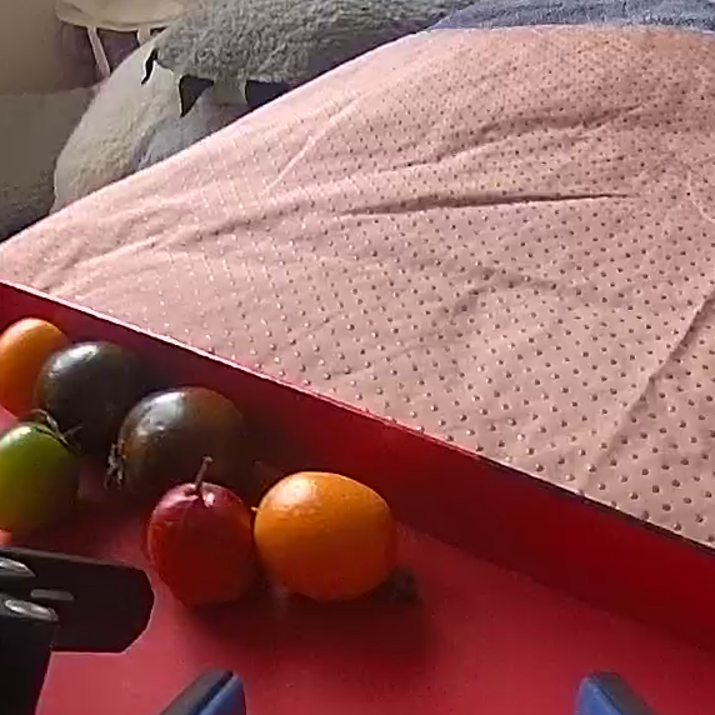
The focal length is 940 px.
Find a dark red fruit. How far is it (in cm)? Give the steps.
Position in the image: (199, 550)
Endpoints: (193, 481), (207, 604)
Apparent span = sqrt((207 - 193)^2 + (604 - 481)^2) = 124 px
Actual span ≈ 3.2 cm
Depth = focal length * actual span / apparent span = 940 * 3.2 / 124 = 24.3 cm
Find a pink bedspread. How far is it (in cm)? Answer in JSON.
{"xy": [636, 268], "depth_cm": 34.2}
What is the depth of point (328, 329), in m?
0.327
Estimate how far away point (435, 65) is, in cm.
47.6
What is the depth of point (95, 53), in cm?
118.6
